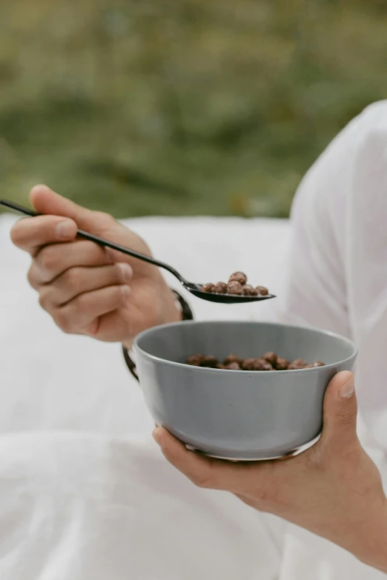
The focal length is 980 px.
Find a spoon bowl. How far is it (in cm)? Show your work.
Position in the image: (223, 296)
Edges: (184, 287), (274, 297)
Span in the image = √((274 − 184)² + (297 − 287)²) = 91 px
Real span ≈ 6.2 cm
Depth = focal length × real span / span in the image = 980 × 6.2 / 91 = 66.8 cm
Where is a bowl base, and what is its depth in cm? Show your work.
Position in the image: (261, 458)
Edges: (187, 448), (317, 441)
Span in the image = √((317 − 187)² + (448 − 441)²) = 130 px
Real span ≈ 8.9 cm
Depth = focal length × real span / span in the image = 980 × 8.9 / 130 = 67.1 cm
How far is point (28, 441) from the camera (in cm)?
71.1
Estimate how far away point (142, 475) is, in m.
0.717
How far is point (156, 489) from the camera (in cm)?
71.4
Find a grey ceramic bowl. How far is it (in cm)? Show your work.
Position in the image: (239, 392)
Edges: (141, 381), (350, 368)
Span in the image = √((350 − 141)² + (381 − 368)²) = 209 px
Real span ≈ 13.0 cm
Depth = focal length × real span / span in the image = 980 × 13.0 / 209 = 61.0 cm
